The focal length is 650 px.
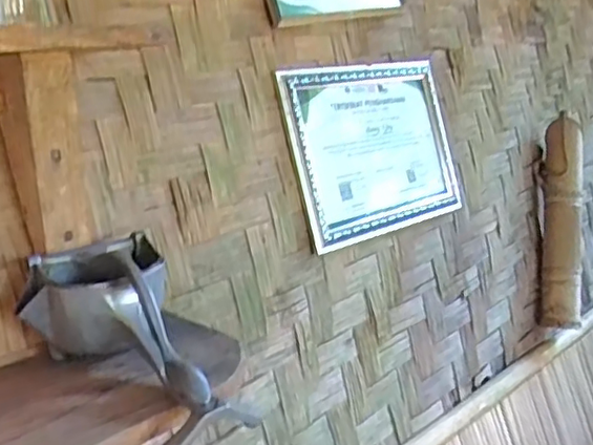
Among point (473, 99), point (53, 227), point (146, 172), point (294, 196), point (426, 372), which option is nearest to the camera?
point (53, 227)

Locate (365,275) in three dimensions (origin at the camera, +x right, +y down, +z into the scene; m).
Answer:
(0.104, 0.080, 0.971)

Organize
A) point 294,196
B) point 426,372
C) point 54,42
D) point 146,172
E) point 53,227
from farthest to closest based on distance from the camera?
point 426,372
point 294,196
point 146,172
point 53,227
point 54,42

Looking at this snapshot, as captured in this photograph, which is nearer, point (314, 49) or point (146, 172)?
point (146, 172)

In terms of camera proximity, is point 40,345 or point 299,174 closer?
point 40,345

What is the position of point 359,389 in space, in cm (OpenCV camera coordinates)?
(9.3, 24.7, 95.4)

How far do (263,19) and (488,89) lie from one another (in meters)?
0.568

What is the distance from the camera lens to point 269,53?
2.931 feet

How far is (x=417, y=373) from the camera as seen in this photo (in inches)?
41.12

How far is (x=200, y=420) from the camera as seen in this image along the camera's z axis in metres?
0.516

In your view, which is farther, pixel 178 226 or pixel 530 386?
pixel 530 386

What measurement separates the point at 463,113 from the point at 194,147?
58.7 centimetres

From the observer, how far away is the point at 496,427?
115.2 centimetres

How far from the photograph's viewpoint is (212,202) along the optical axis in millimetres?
806

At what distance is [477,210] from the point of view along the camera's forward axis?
117.1 cm

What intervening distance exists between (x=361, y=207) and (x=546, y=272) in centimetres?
55.9

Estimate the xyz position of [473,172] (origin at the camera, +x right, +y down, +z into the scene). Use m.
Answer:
(0.325, -0.091, 1.175)

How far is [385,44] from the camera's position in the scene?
107.7 cm

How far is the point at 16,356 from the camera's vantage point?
25.35 inches

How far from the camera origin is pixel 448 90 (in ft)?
3.802

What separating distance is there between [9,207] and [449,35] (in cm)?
84.9

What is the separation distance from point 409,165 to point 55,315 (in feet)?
2.072

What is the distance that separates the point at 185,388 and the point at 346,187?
49.7cm
